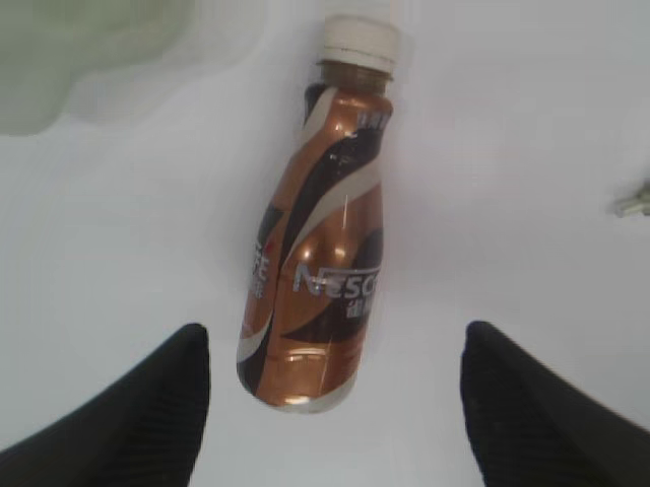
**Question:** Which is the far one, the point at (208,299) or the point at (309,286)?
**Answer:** the point at (208,299)

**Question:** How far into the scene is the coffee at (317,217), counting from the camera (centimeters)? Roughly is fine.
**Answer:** 20 cm

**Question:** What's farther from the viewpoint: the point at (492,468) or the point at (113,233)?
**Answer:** the point at (113,233)

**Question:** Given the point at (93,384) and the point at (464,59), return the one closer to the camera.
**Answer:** the point at (464,59)

